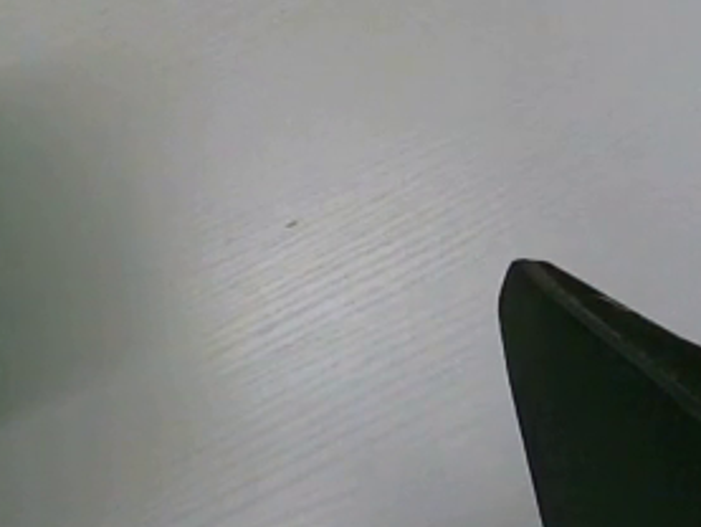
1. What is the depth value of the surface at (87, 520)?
approx. 39.4 centimetres
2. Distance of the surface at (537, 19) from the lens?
approx. 40.4 centimetres
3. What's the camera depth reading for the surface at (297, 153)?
approx. 41.0 centimetres
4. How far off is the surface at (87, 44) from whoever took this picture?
approx. 44.0 centimetres
